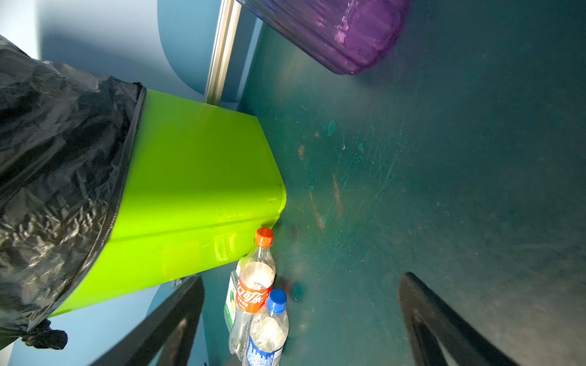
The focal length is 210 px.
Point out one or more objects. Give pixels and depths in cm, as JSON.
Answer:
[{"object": "lime-green bin", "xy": [196, 177], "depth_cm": 28.0}]

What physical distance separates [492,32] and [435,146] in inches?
3.21

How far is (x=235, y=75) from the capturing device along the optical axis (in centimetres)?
49.9

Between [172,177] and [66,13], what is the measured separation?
12.79 inches

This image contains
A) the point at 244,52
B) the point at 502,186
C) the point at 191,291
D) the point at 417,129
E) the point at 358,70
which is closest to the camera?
the point at 191,291

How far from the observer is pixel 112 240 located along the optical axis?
8.79 inches

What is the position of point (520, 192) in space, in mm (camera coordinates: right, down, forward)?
(148, 16, 134)

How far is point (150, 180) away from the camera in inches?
9.62

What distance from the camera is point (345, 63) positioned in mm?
205

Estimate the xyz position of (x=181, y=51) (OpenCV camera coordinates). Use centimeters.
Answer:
(-23.5, -22.5, 42.5)

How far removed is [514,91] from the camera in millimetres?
138

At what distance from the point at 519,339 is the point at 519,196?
0.09 metres

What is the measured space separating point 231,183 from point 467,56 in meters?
0.29

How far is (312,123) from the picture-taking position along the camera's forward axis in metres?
0.30

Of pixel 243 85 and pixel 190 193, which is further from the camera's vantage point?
pixel 243 85

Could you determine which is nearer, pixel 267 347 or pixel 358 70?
pixel 358 70

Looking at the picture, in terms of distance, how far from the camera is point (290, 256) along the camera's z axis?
34.0cm

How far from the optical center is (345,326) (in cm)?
24.5
